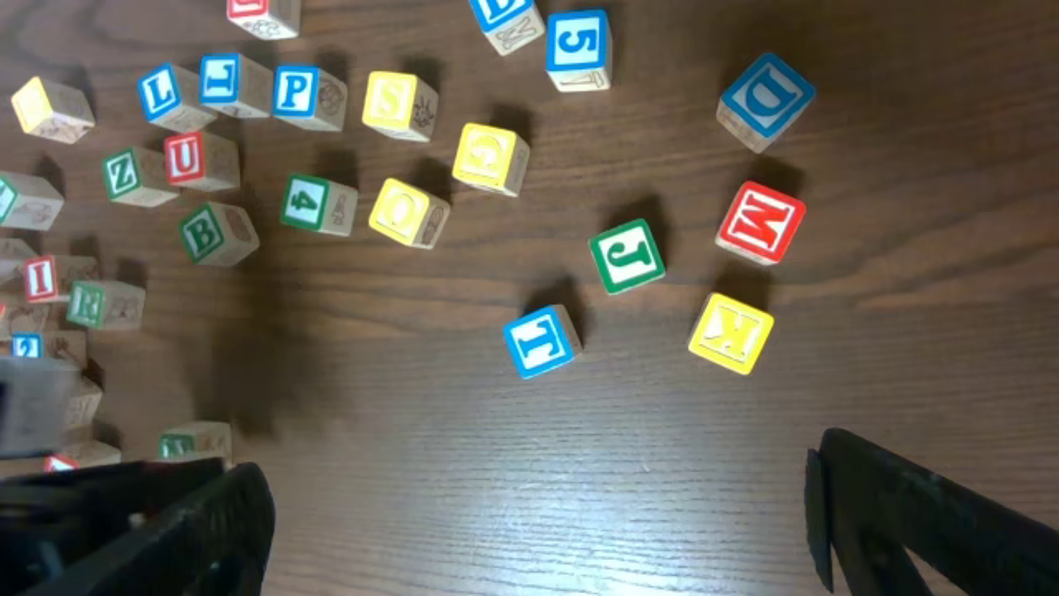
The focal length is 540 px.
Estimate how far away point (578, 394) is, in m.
0.30
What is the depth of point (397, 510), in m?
0.33
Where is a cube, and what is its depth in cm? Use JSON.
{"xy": [53, 110], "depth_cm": 37.0}
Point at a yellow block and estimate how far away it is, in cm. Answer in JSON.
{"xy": [402, 206], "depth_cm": 29.6}
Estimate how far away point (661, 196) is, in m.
0.29
